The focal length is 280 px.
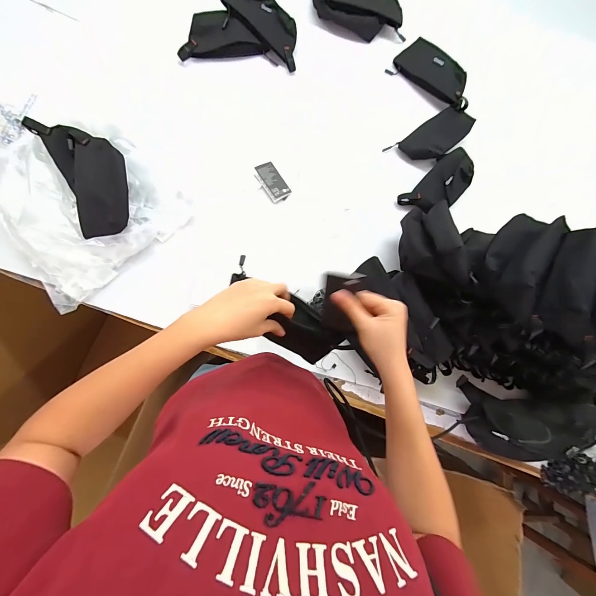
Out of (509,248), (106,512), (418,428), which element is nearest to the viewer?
(106,512)

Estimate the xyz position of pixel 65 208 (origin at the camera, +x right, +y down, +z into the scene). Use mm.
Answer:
(-453, -175, 537)

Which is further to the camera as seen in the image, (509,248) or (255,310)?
(509,248)

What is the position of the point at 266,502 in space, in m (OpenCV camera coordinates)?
(-0.022, 0.145, 0.195)

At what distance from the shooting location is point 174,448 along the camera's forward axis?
0.728ft

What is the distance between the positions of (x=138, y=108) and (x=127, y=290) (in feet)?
1.367

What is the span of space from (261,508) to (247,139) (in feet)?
2.331

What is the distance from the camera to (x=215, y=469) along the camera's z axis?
7.90 inches

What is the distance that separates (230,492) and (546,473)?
31.63 inches

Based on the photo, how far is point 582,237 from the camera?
1.342 ft

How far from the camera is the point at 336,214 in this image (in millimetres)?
657

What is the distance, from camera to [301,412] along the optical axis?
33.8cm

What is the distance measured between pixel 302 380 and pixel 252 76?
29.20 inches

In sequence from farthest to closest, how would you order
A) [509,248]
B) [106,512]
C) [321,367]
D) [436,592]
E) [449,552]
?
[321,367]
[509,248]
[449,552]
[436,592]
[106,512]

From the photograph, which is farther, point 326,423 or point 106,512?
point 326,423

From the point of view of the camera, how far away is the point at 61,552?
15.9 centimetres

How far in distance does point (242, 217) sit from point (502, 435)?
0.710m

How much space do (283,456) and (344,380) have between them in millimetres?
388

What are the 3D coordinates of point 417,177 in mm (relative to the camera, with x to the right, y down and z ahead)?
(290, -291, 668)

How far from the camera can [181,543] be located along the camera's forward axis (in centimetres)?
16.1

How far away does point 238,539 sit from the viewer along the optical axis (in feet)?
0.574

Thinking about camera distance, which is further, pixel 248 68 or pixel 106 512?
pixel 248 68

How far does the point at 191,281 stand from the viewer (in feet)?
2.157
